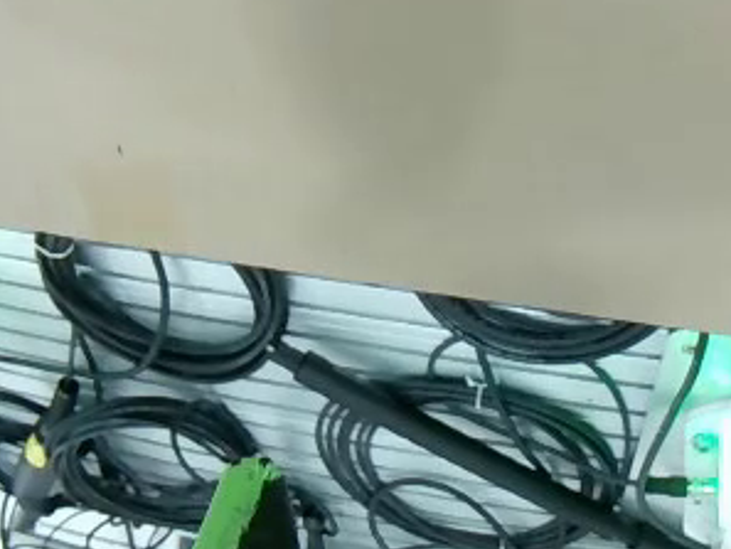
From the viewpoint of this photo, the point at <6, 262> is 65.5 centimetres away.
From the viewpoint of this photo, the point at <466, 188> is 30.5 centimetres away.
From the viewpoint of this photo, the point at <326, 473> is 74.2 centimetres away.
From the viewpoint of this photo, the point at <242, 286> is 59.8 centimetres away.
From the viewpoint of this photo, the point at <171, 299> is 62.3 centimetres away.
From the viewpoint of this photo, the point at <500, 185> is 30.0 centimetres away.
